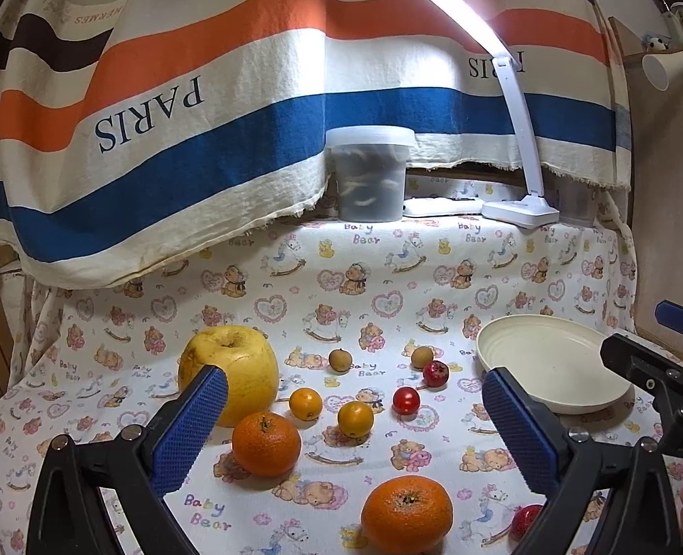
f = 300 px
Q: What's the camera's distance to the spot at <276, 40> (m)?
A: 0.226
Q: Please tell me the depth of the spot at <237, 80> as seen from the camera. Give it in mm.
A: 236
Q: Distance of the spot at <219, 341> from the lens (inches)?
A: 9.2
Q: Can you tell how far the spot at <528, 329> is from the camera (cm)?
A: 34.1
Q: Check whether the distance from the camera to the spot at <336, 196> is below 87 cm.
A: Yes
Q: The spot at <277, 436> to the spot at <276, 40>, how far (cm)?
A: 34.4
